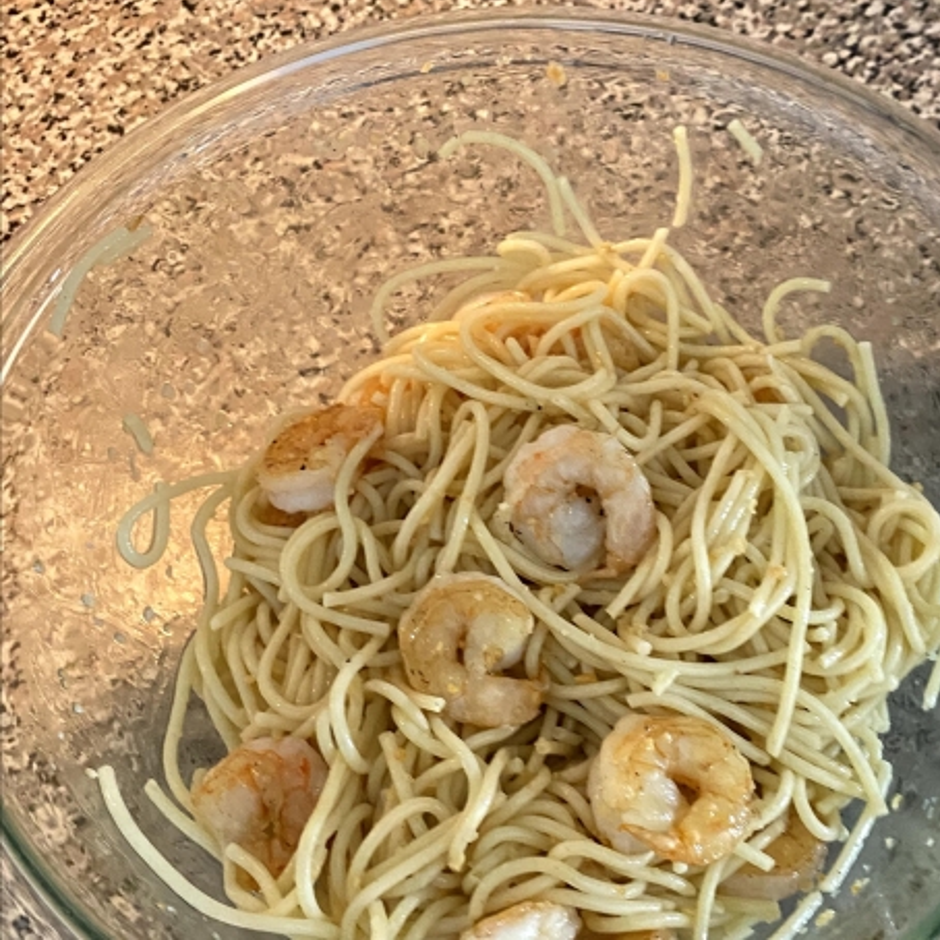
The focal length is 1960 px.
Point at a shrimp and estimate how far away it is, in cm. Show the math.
Pixel: (671, 789)
Opposite edges: (593, 762), (750, 818)
Apparent span = √((750 − 593)² + (818 − 762)²) = 167 px
Actual span ≈ 3.8 cm
Depth = focal length × actual span / apparent span = 1960 × 3.8 / 167 = 44.6 cm
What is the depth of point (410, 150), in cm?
55.6
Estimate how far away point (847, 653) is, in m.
0.484
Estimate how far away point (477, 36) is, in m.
0.549
